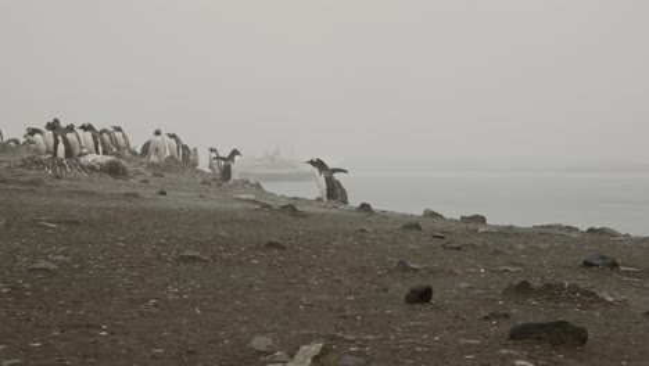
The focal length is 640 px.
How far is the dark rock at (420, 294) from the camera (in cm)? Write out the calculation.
Edges: (404, 295), (433, 294)
Physical size ≈ 25.5 cm
Size in pixels = √((433 - 404)² + (295 - 294)²) = 29 px
Distance = focal length · physical size / size in pixels = 640 · 25.5 / 29 = 562.8 cm
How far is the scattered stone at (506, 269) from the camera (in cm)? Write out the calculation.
Edges: (493, 268), (523, 270)
Physical size ≈ 35.5 cm
Size in pixels = √((523 - 493)² + (270 - 268)²) = 30 px
Distance = focal length · physical size / size in pixels = 640 · 35.5 / 30 = 757.3 cm
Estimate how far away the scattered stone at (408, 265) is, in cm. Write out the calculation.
Edges: (395, 266), (421, 268)
Physical size ≈ 30.1 cm
Size in pixels = √((421 - 395)² + (268 - 266)²) = 26 px
Distance = focal length · physical size / size in pixels = 640 · 30.1 / 26 = 740.9 cm
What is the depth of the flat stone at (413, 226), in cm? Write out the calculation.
Edges: (401, 226), (422, 226)
Physical size ≈ 36.1 cm
Size in pixels = 422 - 401 = 21 px
Distance = focal length · physical size / size in pixels = 640 · 36.1 / 21 = 1100.2 cm
